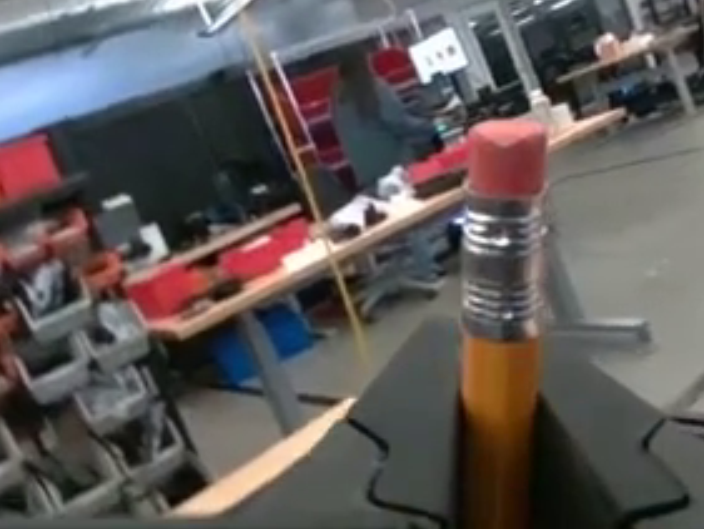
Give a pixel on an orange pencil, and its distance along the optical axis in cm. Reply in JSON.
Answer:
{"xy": [502, 372], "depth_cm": 7.5}

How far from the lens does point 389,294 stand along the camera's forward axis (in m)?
4.314

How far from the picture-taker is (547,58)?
477.3 cm

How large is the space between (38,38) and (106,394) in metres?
3.058

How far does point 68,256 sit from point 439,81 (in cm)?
289.7

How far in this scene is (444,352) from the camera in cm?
9.1

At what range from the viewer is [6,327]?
6.328 ft

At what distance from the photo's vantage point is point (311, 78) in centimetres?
440.7

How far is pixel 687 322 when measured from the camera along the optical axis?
250.2cm

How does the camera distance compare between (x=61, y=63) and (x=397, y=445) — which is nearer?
(x=397, y=445)

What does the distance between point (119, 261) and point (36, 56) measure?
2.840m

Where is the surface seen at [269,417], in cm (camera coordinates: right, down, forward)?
(-32.6, 60.6, 330.6)

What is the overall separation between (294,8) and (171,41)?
740mm

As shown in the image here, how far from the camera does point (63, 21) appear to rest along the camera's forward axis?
14.383ft

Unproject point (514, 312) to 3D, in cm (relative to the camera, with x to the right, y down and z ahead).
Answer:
(1.5, 0.4, 7.5)

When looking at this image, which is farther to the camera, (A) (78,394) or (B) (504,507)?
(A) (78,394)

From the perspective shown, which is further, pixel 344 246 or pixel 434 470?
pixel 344 246

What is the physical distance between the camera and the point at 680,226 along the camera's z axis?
335.1cm
